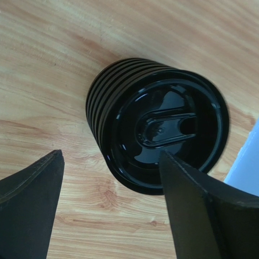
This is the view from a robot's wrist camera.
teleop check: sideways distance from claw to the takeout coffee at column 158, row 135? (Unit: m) 0.035 m to the right.
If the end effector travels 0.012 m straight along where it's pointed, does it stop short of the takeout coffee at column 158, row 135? Yes.
